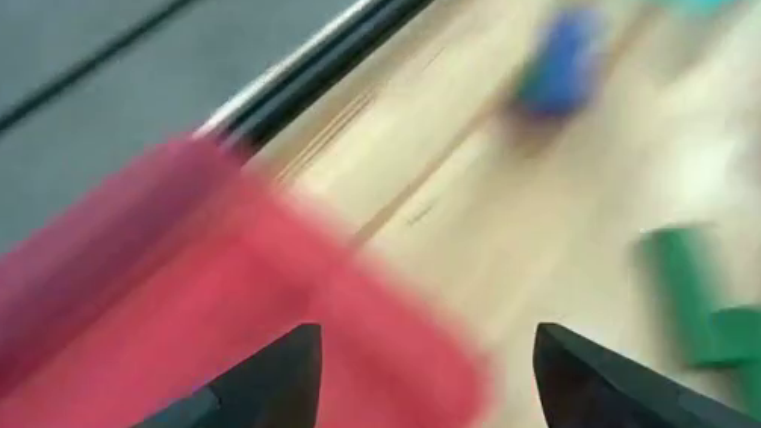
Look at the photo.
[request] To push the blue-purple block @ (559, 83) off the nearer of the photo's left and right edges, which side of it do I poke, right or left?
[reply] left
[request] Copying the photo's arrangement of the blue-purple block @ (559, 83) and the green block @ (674, 245) onto a shelf, which side would the blue-purple block @ (559, 83) occupy, left or right?
[reply] left
